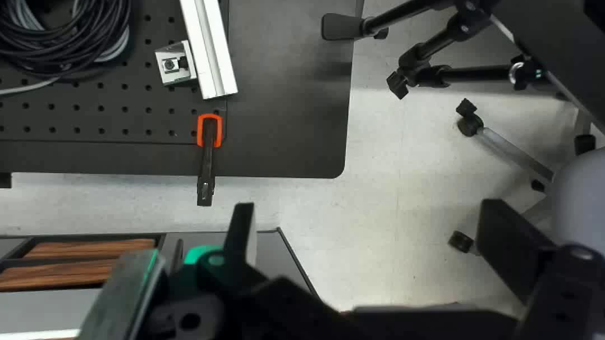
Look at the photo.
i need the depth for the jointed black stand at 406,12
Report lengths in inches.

19.4

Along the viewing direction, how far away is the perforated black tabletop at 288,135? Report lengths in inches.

25.2

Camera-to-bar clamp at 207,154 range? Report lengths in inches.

23.4

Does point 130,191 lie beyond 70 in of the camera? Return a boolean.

False

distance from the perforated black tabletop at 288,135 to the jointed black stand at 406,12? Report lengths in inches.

9.7

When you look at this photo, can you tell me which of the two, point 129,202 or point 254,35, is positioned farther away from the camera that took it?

point 129,202

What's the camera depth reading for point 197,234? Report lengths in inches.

46.3

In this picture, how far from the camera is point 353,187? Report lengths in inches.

50.5

